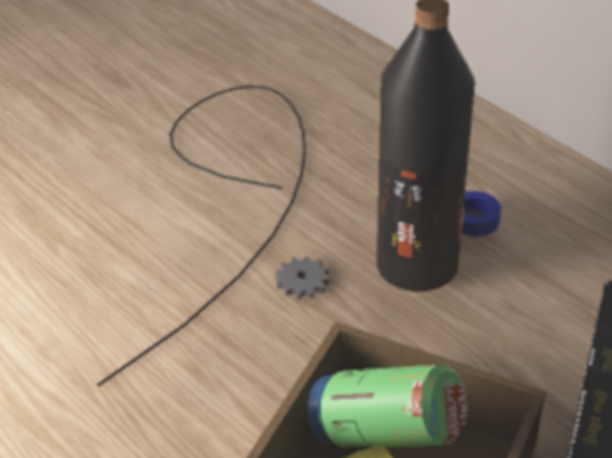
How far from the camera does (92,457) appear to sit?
0.97m

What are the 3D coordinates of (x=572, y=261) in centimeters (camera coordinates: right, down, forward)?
(28.7, 3.6, 113.8)

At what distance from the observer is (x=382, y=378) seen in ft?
2.90

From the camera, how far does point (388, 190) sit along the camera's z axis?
3.428 feet

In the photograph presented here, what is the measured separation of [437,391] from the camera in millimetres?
854

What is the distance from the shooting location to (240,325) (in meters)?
1.08

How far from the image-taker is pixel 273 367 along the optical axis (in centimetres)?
104.1

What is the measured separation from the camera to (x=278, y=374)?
1.03m

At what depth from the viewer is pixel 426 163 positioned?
3.279 feet

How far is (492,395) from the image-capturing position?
0.93 m
